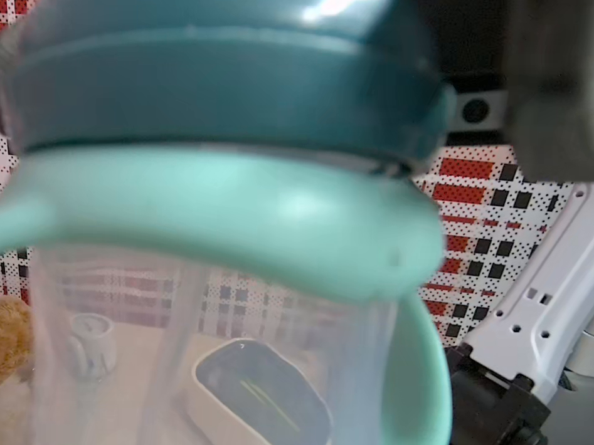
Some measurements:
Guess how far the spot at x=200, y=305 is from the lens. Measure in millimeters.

The camera is 61 mm from the spot at x=200, y=305.

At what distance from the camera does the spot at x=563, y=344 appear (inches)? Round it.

15 in.

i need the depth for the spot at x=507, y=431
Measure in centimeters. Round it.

Estimated at 36 cm.

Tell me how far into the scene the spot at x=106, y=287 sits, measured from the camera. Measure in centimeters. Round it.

Its depth is about 6 cm.

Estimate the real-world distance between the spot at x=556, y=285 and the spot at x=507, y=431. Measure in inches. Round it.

5 in or so.

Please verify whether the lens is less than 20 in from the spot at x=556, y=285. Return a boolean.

True

